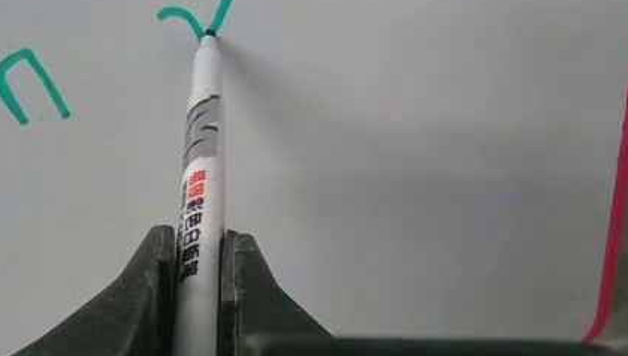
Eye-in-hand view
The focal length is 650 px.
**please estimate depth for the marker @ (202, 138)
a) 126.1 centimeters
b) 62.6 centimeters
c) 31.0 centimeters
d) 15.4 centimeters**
d

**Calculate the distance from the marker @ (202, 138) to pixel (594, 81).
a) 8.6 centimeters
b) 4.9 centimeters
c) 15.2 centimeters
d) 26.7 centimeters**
c

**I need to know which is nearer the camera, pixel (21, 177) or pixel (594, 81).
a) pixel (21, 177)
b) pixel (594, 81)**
a

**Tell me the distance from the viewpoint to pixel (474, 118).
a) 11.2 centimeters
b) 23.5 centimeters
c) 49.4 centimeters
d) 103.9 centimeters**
b

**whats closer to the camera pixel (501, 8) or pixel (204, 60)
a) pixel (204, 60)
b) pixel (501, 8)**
a

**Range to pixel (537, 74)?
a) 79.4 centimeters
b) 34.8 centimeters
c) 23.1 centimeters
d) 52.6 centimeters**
c

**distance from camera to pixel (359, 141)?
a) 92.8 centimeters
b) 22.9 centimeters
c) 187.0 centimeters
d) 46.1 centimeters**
b

